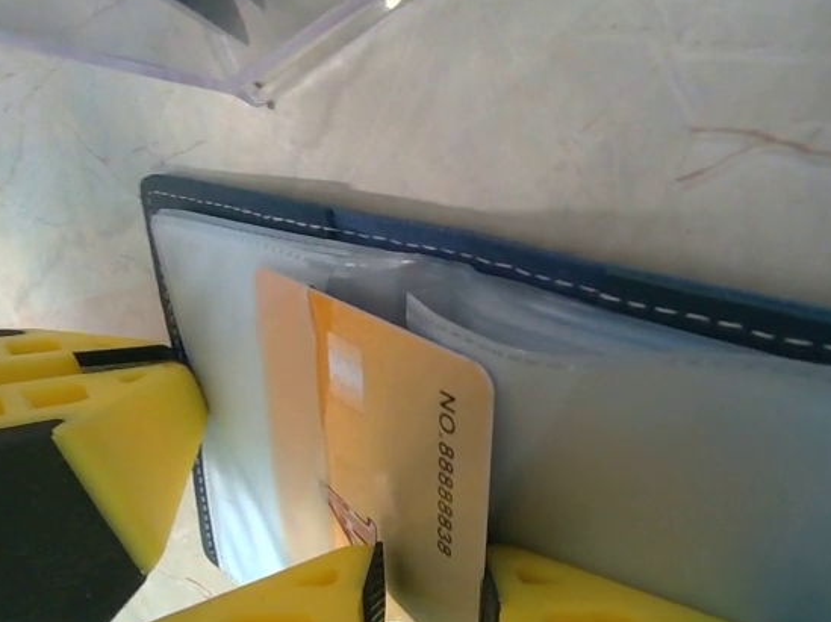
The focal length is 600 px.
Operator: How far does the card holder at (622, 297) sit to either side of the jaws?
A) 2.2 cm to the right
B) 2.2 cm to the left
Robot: A) 2.2 cm to the right
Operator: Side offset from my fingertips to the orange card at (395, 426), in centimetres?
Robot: 0.5 cm to the left
